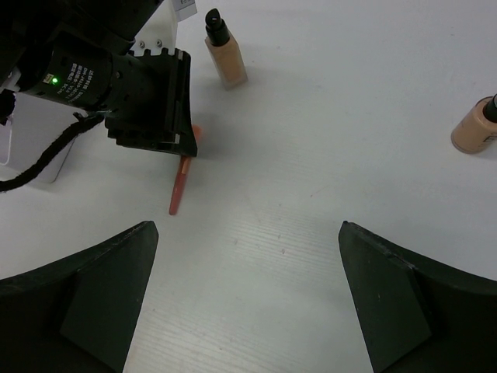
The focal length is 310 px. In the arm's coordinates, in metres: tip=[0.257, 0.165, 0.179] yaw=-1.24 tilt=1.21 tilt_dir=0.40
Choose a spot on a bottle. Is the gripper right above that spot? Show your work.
Bottle: at (223, 47)
Where the gripper would land: (281, 263)
Offset right in the image ≈ -0.047 m
Offset up in the image ≈ 0.229 m
Image right, in the arm's axes = (cos(yaw), sin(yaw)) = (cos(-1.24), sin(-1.24)) = (0.325, -0.946)
Image up, in the arm's axes = (-sin(yaw), cos(yaw)) = (0.946, 0.325)
Move = offset right × image right + offset up × image up = -0.047 × (0.325, -0.946) + 0.229 × (0.946, 0.325) = (0.201, 0.119) m
Target = tip + move = (0.257, 0.165) + (0.201, 0.119) = (0.458, 0.284) m
Length of the move = √(0.201² + 0.119²) = 0.234 m
Lined up (within 0.02 m)? 0.234 ≥ 0.02, so no
